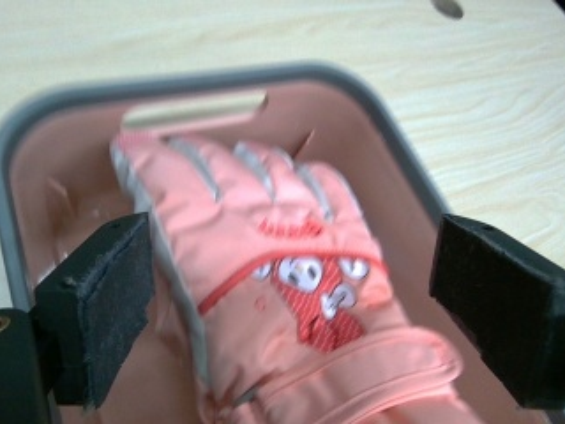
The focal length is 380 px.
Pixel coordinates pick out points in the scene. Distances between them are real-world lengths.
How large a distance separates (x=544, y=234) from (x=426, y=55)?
21.7 cm

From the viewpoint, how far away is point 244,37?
0.343 meters

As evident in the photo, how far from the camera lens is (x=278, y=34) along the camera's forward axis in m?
0.359

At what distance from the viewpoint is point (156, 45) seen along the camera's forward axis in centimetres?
30.6

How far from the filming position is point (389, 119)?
222mm

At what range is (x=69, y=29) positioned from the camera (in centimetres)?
28.5

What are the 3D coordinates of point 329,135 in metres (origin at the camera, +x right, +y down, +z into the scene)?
(0.031, -0.051, 0.256)

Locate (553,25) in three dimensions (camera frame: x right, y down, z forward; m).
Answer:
(0.384, -0.265, 0.564)

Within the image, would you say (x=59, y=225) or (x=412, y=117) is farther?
(x=412, y=117)

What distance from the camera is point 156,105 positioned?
19.9 centimetres

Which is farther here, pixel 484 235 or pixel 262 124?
pixel 262 124

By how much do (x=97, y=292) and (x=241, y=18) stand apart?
1.128 ft

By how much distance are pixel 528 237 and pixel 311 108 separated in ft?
0.818

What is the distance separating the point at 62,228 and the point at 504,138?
416mm

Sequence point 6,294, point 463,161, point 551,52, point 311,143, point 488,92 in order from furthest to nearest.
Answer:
point 551,52 → point 488,92 → point 463,161 → point 311,143 → point 6,294

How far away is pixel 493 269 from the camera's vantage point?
8.0 centimetres

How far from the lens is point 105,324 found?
0.070 m

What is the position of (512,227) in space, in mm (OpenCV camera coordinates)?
(205, 13, 353)

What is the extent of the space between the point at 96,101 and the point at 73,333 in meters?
0.153

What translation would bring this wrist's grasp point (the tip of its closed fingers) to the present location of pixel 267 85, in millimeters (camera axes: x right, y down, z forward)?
(-11, -77, 98)

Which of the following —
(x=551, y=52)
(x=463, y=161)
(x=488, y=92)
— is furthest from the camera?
(x=551, y=52)

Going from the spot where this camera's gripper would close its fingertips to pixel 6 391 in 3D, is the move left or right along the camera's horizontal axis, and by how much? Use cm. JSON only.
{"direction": "left", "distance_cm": 3.9}

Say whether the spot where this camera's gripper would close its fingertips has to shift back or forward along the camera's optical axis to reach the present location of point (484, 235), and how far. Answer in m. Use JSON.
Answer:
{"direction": "back", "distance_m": 0.030}

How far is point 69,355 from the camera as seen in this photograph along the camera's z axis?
63 mm

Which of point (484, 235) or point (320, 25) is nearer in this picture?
point (484, 235)

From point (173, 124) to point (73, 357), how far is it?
16.8cm

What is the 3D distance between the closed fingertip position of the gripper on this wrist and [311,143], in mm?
164
